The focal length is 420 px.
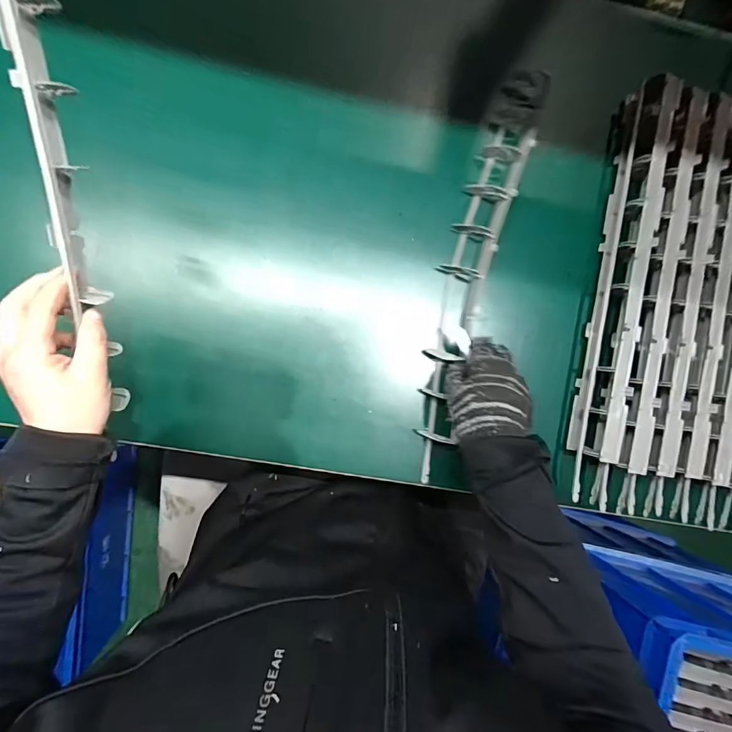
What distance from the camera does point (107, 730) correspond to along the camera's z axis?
16.8 centimetres

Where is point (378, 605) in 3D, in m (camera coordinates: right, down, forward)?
(0.007, 0.141, 0.248)

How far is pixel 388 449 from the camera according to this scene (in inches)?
18.44

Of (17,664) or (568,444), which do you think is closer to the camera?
(17,664)

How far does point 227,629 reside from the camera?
0.21 meters

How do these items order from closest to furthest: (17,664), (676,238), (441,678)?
(441,678) → (17,664) → (676,238)

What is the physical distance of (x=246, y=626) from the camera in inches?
8.31

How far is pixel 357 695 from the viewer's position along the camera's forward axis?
0.620 ft

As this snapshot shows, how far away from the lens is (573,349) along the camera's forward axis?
0.49 metres

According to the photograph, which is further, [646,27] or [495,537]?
[646,27]

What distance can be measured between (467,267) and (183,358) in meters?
0.33

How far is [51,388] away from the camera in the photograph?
0.970 ft

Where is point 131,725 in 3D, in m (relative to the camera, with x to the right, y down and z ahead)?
(-0.093, 0.143, 0.167)

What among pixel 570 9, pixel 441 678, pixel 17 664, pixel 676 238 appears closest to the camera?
pixel 441 678

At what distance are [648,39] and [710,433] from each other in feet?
1.53

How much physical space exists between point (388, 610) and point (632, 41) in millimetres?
668

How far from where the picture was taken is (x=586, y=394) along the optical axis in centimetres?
46.6

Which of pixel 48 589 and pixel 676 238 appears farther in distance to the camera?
pixel 676 238

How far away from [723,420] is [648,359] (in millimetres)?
107

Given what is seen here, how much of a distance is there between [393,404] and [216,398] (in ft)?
0.63

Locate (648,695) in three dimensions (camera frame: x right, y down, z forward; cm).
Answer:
(19.2, 22.4, 28.5)

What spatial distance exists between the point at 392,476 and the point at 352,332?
16.7 cm

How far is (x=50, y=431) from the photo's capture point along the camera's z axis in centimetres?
30.1
